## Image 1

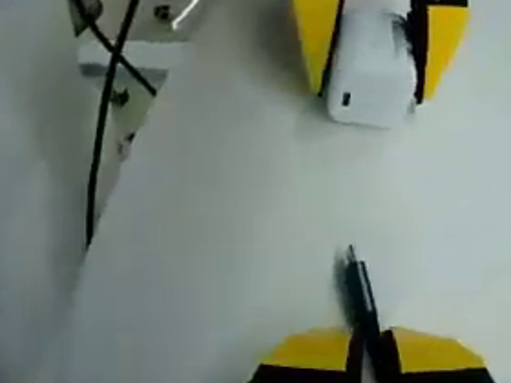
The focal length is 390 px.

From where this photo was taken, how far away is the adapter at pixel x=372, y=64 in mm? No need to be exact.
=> 143
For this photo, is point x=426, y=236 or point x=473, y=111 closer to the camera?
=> point x=426, y=236
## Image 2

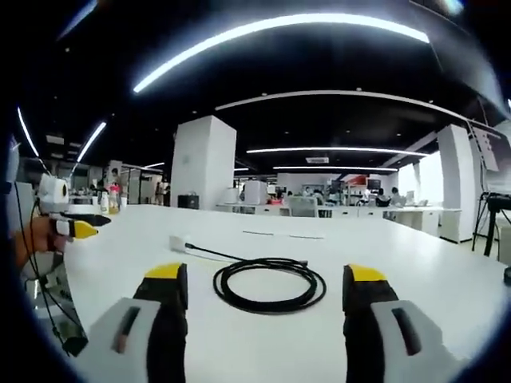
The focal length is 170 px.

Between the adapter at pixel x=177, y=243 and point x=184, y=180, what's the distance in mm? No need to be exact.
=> 3257
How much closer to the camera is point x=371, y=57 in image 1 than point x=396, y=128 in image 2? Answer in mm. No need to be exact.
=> 2872
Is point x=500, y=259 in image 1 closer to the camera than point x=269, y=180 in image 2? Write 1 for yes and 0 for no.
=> 1
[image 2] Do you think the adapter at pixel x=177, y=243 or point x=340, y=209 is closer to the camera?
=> adapter at pixel x=177, y=243
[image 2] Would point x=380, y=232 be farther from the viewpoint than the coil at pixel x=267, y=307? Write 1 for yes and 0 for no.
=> 1
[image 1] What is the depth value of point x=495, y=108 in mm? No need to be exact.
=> 177
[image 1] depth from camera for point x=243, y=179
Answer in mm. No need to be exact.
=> 161
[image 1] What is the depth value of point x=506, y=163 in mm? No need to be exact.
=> 158
